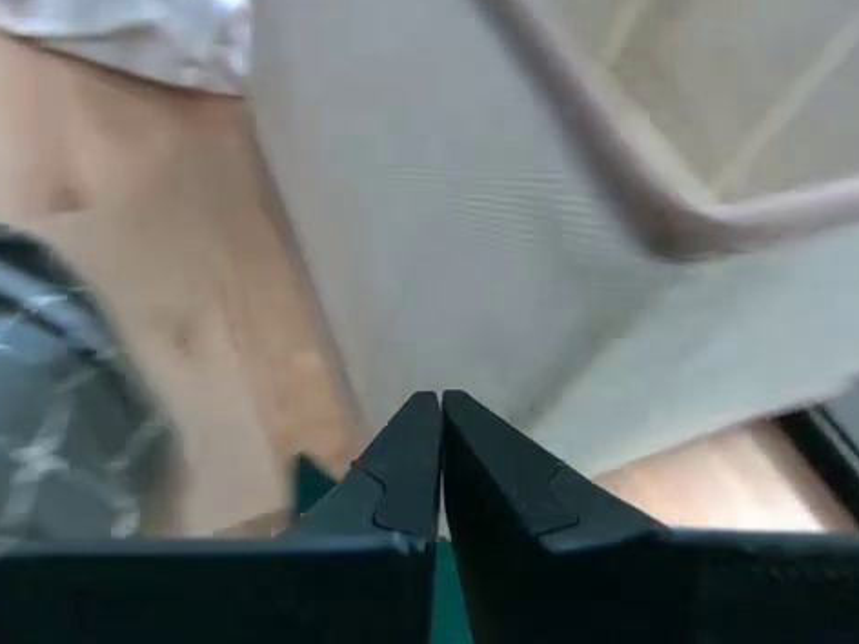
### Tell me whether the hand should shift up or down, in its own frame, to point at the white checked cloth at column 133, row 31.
Up.

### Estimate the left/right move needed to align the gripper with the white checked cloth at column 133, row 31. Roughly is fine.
Left: 6 inches.

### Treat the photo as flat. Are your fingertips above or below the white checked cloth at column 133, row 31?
Below.

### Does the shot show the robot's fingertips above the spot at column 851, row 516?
Yes.

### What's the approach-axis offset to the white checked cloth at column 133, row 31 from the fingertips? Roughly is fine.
11 inches.

